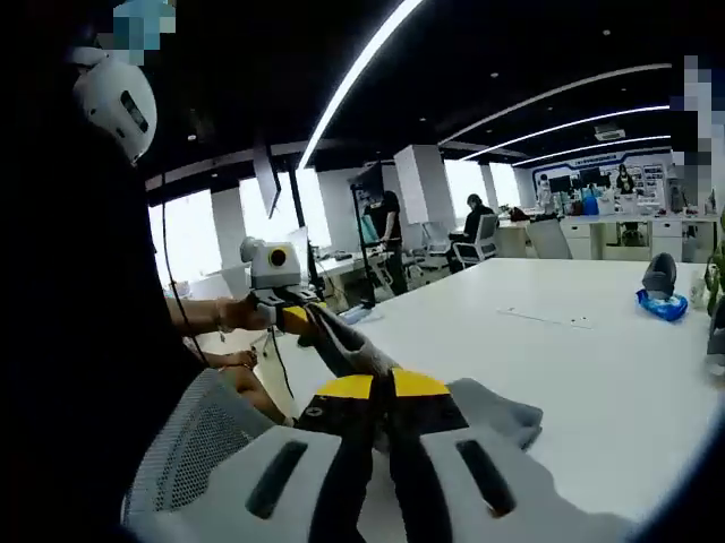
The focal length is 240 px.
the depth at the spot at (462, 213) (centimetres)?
Maybe 510.1 centimetres.

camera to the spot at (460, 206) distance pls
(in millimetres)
It's 5101 millimetres away.

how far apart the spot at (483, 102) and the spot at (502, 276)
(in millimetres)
Straight line: 3473 millimetres.

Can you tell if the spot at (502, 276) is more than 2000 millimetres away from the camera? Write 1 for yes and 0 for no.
0

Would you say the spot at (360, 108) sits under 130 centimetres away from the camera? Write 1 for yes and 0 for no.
0

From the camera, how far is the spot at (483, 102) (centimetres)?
The camera is 287.9 centimetres from the spot at (483, 102).

